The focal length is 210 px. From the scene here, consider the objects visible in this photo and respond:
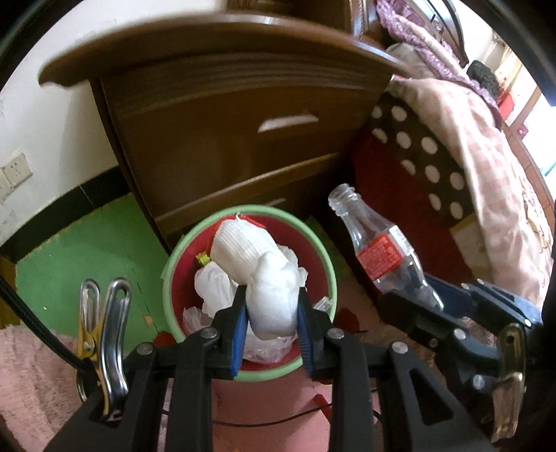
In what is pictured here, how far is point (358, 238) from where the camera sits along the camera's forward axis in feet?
0.392

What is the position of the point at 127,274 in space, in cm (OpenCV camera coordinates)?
(-38.6, 10.3, 48.0)

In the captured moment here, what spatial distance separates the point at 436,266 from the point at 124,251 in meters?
0.772

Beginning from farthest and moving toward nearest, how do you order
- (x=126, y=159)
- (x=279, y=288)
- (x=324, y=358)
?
(x=126, y=159) → (x=279, y=288) → (x=324, y=358)

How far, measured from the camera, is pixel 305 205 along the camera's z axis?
558mm

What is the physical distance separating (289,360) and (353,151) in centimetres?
41.2

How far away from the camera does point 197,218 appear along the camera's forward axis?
0.315 metres

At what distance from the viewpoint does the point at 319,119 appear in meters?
0.266

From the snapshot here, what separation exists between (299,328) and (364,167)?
40.3 cm

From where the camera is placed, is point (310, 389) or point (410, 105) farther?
point (310, 389)

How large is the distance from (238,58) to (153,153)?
4.53 inches

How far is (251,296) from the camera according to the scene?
0.110 meters

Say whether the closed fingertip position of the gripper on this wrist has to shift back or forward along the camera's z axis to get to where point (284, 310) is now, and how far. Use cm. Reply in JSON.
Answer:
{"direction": "back", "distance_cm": 2.3}

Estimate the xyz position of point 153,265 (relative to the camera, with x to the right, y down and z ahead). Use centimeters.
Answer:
(-31.2, 7.8, 50.9)

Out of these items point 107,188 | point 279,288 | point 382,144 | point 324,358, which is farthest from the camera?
point 107,188

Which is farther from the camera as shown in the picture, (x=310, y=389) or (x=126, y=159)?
(x=310, y=389)

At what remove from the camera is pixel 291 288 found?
0.372 feet

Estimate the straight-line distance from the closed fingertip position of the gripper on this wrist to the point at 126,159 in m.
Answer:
0.171

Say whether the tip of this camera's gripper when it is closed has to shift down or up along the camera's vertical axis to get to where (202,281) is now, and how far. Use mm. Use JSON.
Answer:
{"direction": "down", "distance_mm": 29}

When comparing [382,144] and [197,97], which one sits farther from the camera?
[382,144]

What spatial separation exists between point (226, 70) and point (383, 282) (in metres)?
0.195

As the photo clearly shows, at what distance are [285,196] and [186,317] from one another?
0.300 meters

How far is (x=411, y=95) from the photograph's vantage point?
0.812ft

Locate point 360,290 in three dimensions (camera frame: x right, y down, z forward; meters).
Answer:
(0.282, 0.167, 0.606)

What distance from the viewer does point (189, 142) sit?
18.5 cm

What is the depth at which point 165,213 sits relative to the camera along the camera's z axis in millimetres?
259

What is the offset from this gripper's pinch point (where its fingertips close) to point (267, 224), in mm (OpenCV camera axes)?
(-3, -54, 216)
